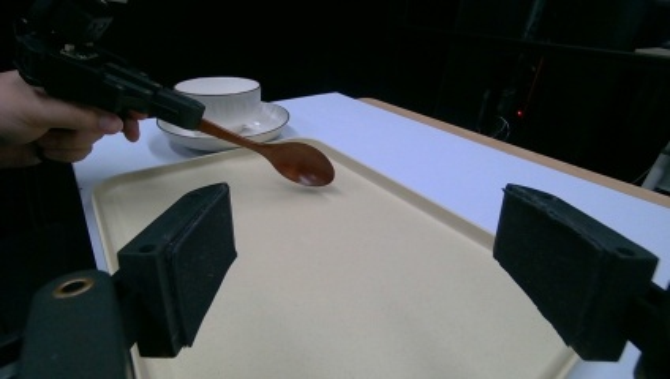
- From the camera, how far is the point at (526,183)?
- 413 millimeters.
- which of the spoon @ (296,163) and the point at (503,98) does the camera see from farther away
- The point at (503,98).
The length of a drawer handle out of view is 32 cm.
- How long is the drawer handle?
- 32 cm
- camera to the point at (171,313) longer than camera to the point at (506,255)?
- No.
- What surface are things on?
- A cream tray and some white dishes are on a white tabletop.
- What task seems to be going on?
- Someone is using a hand-held gripper to move a wooden spoon over a tray.
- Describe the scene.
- A hand holds a black gripper that grasps a brown wooden spoon over a cream tray on a white table. A white cup or bowl with a dark rim sits on a saucer behind it. Two black gripper jaws frame the foreground, and the background is dark.
